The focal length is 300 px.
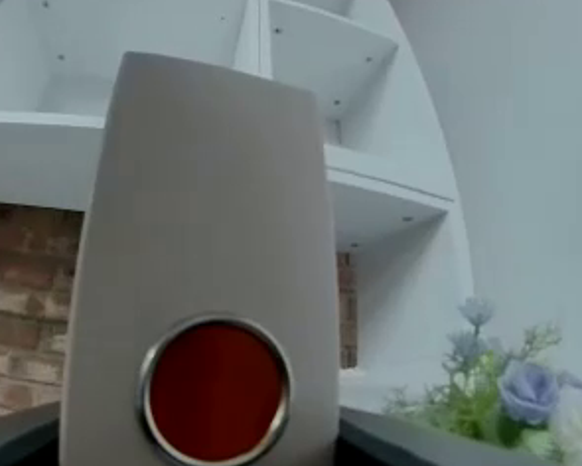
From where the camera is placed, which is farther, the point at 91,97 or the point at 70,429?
the point at 91,97

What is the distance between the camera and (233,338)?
0.222ft

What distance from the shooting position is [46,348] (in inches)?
15.03

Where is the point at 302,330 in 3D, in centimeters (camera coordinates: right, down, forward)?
(0.4, 2.6, 7.9)

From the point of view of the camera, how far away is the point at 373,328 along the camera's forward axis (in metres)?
0.520

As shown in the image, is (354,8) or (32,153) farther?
(354,8)

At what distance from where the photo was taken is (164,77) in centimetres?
8.6

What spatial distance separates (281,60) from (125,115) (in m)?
0.572

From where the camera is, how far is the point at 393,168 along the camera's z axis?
38.8 centimetres

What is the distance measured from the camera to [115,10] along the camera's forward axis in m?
0.395

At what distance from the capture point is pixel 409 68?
523 millimetres

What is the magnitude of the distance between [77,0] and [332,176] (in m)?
0.516

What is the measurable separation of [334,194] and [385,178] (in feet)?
0.220

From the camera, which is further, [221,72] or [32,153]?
[32,153]

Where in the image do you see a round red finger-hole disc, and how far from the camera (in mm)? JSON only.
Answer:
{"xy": [216, 391], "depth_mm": 63}

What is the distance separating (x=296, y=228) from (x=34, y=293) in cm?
56.7

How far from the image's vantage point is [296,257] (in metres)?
0.085

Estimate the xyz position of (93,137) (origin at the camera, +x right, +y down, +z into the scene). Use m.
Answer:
(-0.202, -0.107, 0.262)
